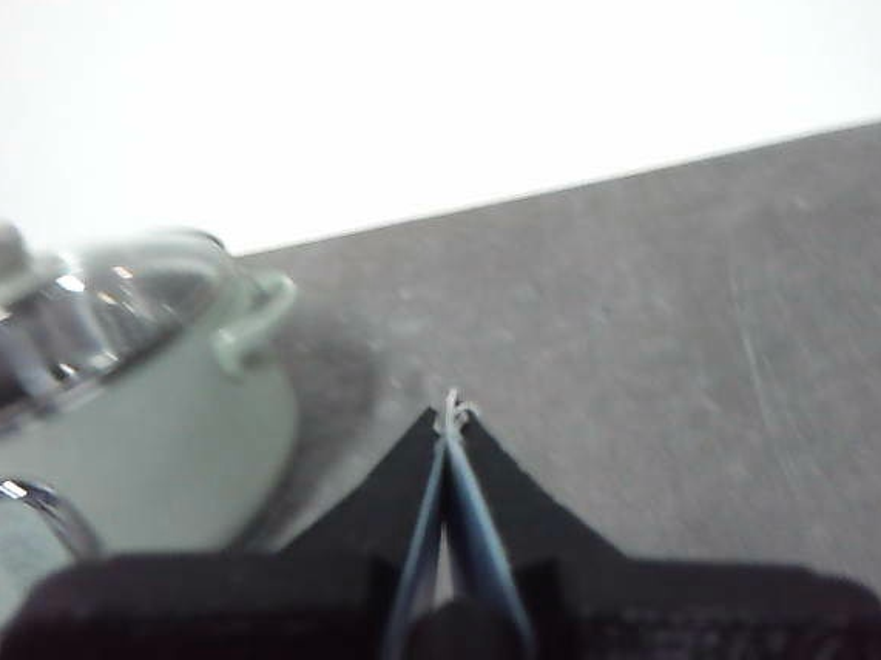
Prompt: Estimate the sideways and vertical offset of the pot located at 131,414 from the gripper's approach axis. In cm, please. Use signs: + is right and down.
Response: (-14.9, 10.0)

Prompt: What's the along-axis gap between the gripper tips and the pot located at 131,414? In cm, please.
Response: 16.6

